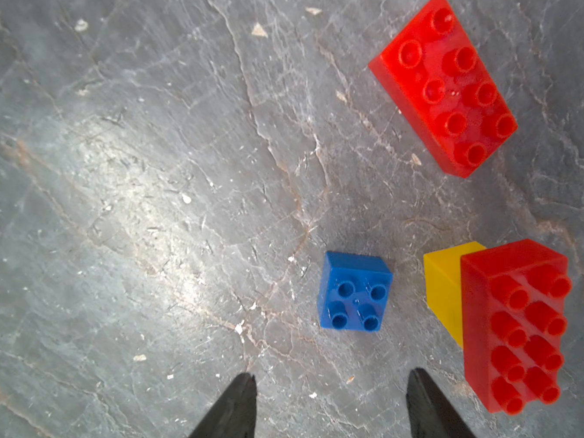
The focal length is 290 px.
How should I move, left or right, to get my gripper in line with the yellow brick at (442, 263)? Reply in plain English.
To bring the tool in line with the yellow brick at (442, 263), nudge it right.
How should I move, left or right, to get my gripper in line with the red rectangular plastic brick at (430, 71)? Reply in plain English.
To bring the tool in line with the red rectangular plastic brick at (430, 71), nudge it right.
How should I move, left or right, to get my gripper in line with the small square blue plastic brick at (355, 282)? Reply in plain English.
To bring the tool in line with the small square blue plastic brick at (355, 282), nudge it right.
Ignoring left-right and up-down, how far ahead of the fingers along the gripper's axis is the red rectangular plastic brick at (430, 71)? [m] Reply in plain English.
To be level with the red rectangular plastic brick at (430, 71), the gripper must still advance 0.069 metres.
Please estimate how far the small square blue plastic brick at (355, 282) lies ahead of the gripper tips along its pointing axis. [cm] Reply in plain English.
Along the gripper's pointing direction, the small square blue plastic brick at (355, 282) lies ahead of the fingertips by 5.4 centimetres.
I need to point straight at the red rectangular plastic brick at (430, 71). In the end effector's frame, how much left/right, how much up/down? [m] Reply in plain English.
The in-plane displacement from the gripper axis to the red rectangular plastic brick at (430, 71) amounts to 0.039 metres to the right and 0.089 metres up.
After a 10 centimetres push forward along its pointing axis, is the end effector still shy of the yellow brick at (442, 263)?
no
